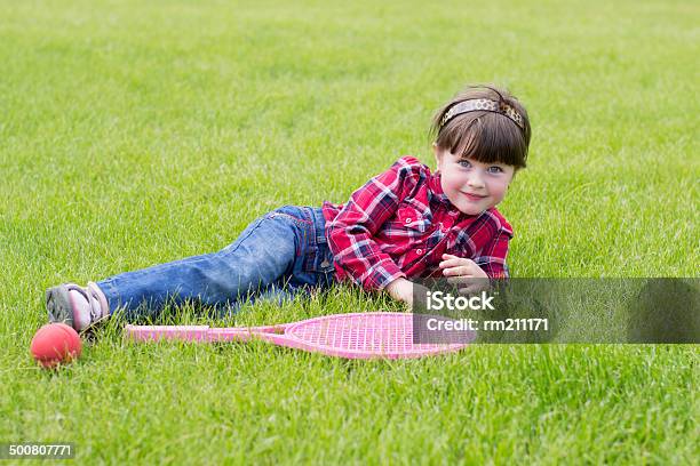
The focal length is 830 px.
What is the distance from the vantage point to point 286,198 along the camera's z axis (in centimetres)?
433

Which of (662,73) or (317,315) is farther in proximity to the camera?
(662,73)

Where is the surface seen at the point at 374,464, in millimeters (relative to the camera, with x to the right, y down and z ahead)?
(63, 593, 2115)

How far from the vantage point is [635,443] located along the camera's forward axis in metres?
2.23

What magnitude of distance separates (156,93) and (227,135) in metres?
1.32

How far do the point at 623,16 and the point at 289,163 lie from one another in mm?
8427

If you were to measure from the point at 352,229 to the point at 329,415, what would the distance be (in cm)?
110

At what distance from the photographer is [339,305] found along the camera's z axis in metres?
3.14

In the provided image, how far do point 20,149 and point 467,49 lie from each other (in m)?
4.91

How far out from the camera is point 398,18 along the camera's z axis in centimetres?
1022

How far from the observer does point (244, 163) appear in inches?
196

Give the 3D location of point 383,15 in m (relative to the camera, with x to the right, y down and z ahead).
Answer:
(0.43, -2.80, 10.62)

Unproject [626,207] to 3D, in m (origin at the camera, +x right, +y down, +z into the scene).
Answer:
(1.43, -0.13, 4.28)

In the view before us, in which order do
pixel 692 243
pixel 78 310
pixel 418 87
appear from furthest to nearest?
pixel 418 87
pixel 692 243
pixel 78 310

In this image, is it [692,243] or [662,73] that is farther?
[662,73]

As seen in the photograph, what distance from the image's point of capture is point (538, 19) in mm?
10867

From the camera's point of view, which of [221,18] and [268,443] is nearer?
[268,443]

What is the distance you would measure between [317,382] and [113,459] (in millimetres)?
643

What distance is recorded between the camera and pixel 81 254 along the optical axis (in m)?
3.57

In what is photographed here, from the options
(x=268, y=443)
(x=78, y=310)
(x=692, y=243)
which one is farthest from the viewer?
(x=692, y=243)

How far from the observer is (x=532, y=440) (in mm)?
2246

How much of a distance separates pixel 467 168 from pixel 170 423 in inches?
59.7

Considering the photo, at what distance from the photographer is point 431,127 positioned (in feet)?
11.1
